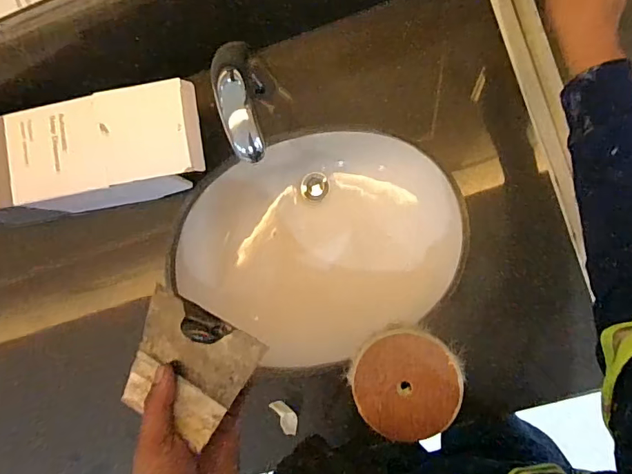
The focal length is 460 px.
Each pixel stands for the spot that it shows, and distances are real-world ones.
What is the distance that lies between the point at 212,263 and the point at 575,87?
1.981 ft

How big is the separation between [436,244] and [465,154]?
0.191 meters

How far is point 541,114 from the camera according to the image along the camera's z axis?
583 millimetres

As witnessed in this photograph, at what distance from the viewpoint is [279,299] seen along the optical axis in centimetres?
84.6

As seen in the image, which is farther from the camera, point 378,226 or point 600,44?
point 378,226

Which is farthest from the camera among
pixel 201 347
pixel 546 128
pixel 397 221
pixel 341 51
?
pixel 397 221

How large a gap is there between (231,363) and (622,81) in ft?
1.337

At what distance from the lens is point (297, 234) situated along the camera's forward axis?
0.845 meters

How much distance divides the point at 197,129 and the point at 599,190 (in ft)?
1.511

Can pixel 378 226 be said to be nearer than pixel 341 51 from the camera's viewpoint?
No

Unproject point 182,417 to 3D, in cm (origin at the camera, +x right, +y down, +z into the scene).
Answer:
(-10.3, 14.0, 36.5)

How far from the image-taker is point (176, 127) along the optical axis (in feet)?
1.912

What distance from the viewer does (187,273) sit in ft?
2.556

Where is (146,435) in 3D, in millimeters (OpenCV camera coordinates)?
(-125, 148, 351)

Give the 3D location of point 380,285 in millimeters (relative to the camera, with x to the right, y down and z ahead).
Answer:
(118, 88, 813)

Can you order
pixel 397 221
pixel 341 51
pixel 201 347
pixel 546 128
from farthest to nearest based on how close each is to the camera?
pixel 397 221 > pixel 341 51 > pixel 546 128 > pixel 201 347

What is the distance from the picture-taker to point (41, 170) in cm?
61.8

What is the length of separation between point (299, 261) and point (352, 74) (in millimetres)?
350

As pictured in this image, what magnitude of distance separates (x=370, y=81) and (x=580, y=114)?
315 millimetres

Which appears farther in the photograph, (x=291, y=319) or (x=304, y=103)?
(x=291, y=319)

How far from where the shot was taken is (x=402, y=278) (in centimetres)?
79.4

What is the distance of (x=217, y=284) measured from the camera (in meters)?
0.806

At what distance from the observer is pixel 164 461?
0.354 meters
